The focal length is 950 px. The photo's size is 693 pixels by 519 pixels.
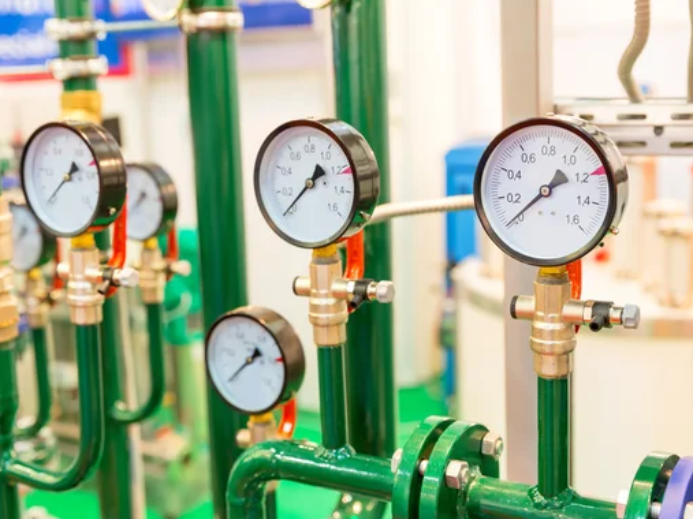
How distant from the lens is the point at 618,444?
189 cm

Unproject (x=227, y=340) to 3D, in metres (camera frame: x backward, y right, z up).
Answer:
(-1.22, -0.15, -0.10)

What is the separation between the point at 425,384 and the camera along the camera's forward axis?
3.77 m

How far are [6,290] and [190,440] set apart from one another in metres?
1.45

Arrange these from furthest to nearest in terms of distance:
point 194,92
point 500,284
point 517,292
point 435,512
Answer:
point 500,284
point 194,92
point 517,292
point 435,512

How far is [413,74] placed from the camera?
3528 mm

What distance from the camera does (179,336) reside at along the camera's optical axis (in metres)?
2.62

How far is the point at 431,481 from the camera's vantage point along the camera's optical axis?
3.11 feet

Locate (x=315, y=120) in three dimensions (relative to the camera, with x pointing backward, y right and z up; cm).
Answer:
(-101, -3, 15)

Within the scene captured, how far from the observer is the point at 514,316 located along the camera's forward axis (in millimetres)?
950

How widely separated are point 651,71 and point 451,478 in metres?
2.33

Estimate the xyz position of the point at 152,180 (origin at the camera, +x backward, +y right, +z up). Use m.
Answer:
(-1.47, -0.30, 0.12)

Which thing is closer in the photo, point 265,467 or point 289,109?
point 265,467

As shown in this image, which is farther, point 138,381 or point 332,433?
point 138,381

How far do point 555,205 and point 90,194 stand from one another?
61 cm

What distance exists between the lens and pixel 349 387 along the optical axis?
1347mm

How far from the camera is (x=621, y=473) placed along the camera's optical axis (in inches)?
74.6

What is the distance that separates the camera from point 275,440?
1116 mm

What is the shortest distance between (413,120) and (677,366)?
1.92 metres

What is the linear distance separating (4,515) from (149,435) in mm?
1248

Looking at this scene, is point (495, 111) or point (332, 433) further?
point (495, 111)

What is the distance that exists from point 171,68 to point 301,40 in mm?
531

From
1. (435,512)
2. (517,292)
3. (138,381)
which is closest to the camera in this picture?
(435,512)
